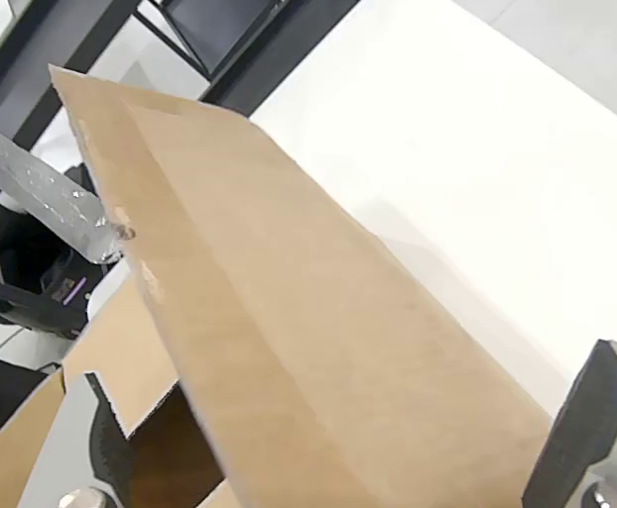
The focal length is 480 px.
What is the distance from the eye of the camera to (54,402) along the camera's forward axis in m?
0.35

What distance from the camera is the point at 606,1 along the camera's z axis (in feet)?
3.43

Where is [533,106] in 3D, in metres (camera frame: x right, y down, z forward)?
(0.181, -0.118, 0.395)

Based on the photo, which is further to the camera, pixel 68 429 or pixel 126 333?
pixel 126 333

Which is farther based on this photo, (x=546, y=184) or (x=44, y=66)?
(x=44, y=66)

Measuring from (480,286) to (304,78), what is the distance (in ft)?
1.18

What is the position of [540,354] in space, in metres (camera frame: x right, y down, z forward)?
(0.157, 0.073, 0.311)

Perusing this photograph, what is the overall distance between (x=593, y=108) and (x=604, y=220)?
0.320 feet

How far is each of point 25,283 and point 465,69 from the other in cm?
142.8

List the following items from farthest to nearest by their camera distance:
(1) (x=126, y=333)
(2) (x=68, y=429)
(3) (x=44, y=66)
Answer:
(3) (x=44, y=66), (1) (x=126, y=333), (2) (x=68, y=429)

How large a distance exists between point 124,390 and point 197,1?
196.9 cm

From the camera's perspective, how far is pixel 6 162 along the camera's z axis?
0.40 m

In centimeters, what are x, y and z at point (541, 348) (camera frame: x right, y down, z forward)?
(15.9, 6.9, 31.3)

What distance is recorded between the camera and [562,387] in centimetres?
29.4

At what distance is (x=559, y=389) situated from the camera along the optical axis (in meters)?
0.29

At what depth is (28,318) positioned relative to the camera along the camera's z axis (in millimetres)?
1448

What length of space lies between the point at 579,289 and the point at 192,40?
1817 millimetres

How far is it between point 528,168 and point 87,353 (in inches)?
14.12

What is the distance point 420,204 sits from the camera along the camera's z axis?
426 mm

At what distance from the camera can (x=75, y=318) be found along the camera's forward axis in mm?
1538

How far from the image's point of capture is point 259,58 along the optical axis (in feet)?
3.53

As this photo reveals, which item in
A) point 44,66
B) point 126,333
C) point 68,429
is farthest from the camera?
point 44,66

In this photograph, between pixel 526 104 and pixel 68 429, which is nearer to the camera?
pixel 68 429
